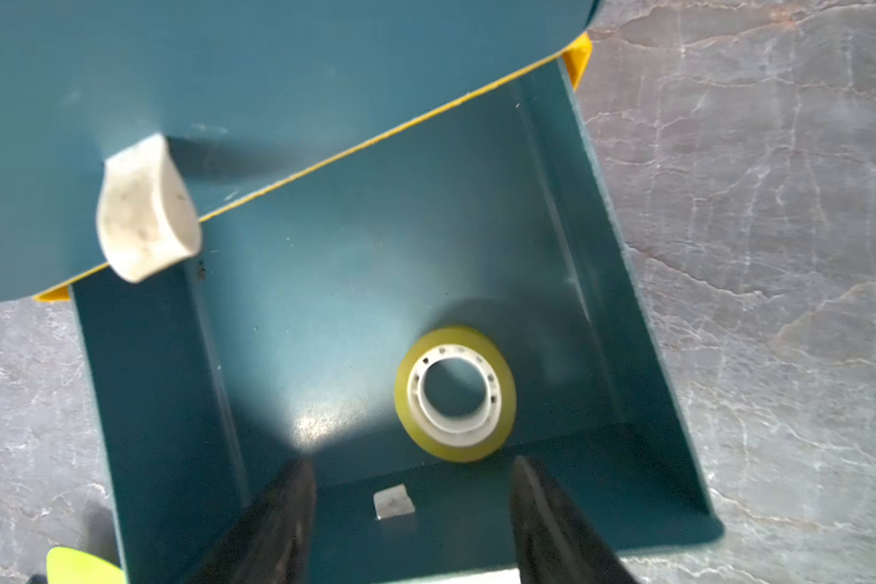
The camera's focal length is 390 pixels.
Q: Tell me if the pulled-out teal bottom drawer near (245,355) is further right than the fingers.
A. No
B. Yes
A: A. No
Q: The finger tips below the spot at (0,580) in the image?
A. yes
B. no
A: B. no
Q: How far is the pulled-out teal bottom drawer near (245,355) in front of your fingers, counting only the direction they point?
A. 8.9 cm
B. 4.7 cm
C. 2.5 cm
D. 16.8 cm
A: A. 8.9 cm
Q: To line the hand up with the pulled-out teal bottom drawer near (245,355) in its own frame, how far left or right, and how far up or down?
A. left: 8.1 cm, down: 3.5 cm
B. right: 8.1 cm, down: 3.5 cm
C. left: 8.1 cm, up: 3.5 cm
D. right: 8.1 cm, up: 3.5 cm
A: A. left: 8.1 cm, down: 3.5 cm
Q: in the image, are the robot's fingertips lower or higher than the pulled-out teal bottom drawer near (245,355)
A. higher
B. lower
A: B. lower
